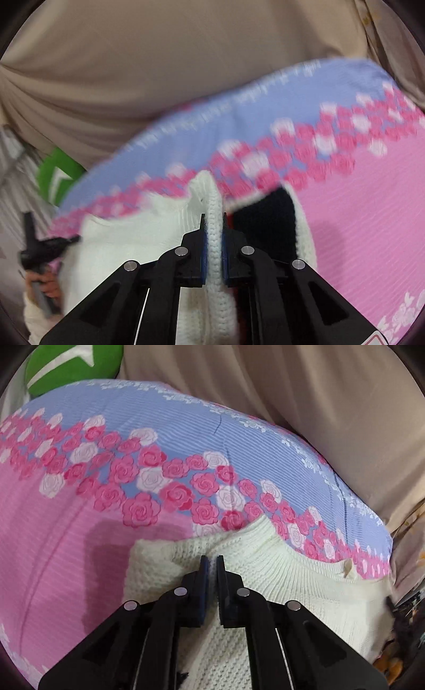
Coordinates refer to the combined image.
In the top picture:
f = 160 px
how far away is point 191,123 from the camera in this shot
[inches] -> About 13.6 inches.
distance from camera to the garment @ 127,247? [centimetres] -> About 19.7 centimetres.
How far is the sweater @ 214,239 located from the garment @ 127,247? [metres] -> About 0.175 metres.
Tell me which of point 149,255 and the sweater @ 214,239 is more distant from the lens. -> Point 149,255.
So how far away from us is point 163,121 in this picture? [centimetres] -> About 42.4 centimetres.
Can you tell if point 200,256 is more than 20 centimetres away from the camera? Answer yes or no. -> No.
